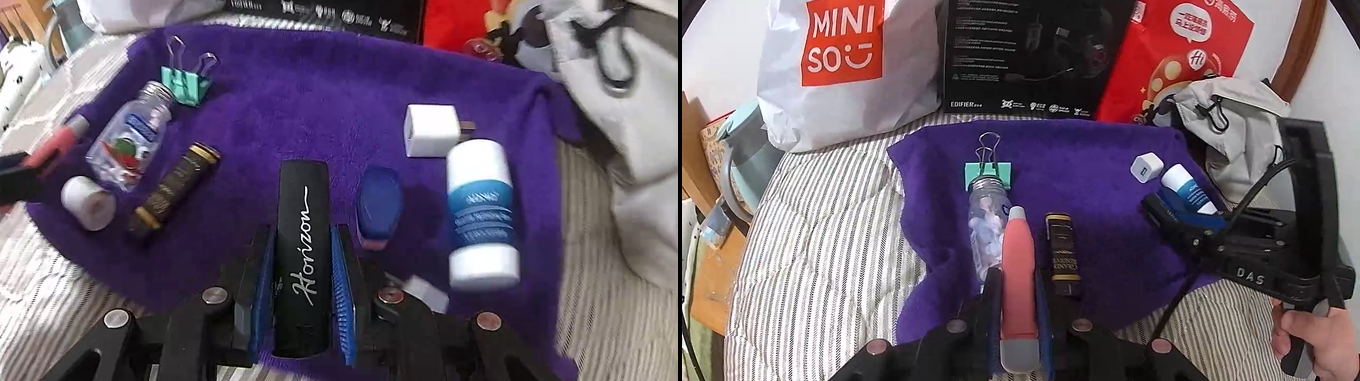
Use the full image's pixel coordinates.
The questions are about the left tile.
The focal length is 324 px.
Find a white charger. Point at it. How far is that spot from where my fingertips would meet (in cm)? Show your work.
Where the fingertips would meet: at (305, 240), depth ≈ 12.9 cm
White charger: at (431, 131), depth ≈ 17.6 cm
Forward = object depth - fingertip depth = 17.6 - 12.9 = 4.7 cm
Right of the fingertips ≈ 7.3 cm
Down from the fingertips ≈ -4.8 cm
Total distance = √(forward² + right² + down²) = √(4.7² + 7.3² + (-4.8)²) = 9.9 cm
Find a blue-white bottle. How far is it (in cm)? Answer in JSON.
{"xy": [483, 209], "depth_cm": 13.5}
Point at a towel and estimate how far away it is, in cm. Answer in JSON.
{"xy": [312, 99], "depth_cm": 23.5}
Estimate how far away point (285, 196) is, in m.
0.127
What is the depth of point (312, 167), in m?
0.133
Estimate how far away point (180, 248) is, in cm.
17.8
